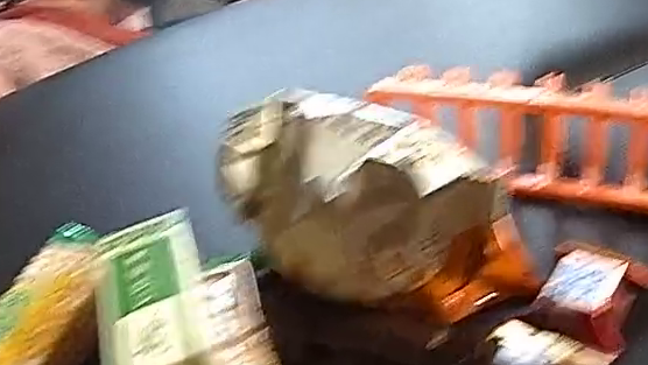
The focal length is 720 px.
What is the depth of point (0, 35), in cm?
59.1
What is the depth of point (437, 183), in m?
0.203
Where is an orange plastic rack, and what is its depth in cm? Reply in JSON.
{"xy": [573, 149], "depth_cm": 30.0}
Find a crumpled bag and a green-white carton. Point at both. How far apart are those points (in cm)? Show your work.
Crumpled bag: at (375, 196), depth ≈ 21.3 cm
Green-white carton: at (160, 348), depth ≈ 20.7 cm
Offset across the image ≈ 7.8 cm
Depth offset = 21.3 - 20.7 = 0.6 cm
Total distance = √(offset across the image² + depth offset²) = √(7.8² + 0.6²) = 7.8 cm
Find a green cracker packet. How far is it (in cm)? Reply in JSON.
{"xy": [26, 348], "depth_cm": 26.4}
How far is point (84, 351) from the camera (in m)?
0.276
